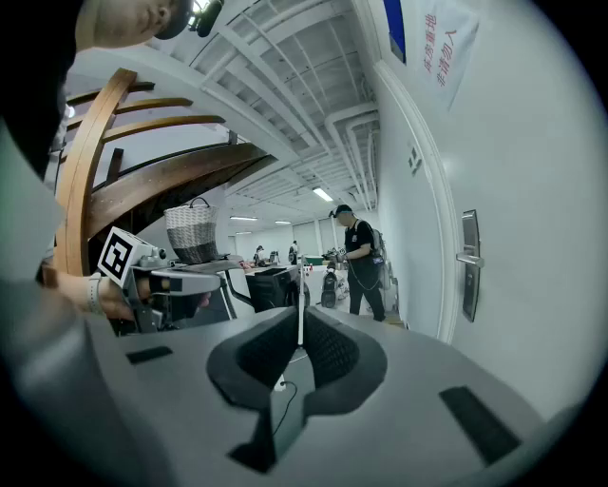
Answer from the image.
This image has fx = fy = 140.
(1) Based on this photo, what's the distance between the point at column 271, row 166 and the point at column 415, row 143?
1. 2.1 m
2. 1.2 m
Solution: 1. 2.1 m
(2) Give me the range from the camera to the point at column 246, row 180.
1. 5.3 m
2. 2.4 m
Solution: 2. 2.4 m
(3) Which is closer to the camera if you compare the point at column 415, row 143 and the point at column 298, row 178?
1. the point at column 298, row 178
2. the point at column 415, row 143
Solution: 2. the point at column 415, row 143
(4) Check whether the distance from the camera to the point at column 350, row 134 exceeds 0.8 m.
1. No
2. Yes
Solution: 2. Yes
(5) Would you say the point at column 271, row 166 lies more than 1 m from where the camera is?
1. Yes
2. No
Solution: 1. Yes
